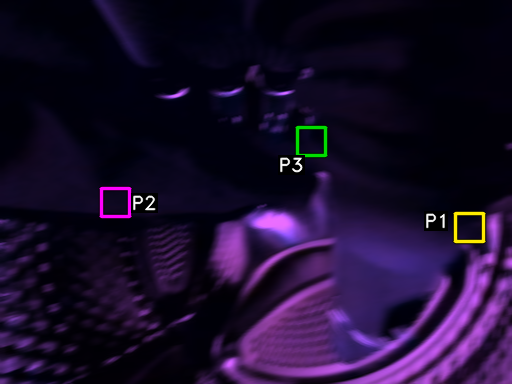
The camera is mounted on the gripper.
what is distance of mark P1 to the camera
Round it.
~6 cm
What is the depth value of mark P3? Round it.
~7 cm
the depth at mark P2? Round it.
~10 cm
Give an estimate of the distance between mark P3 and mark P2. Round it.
~7 cm
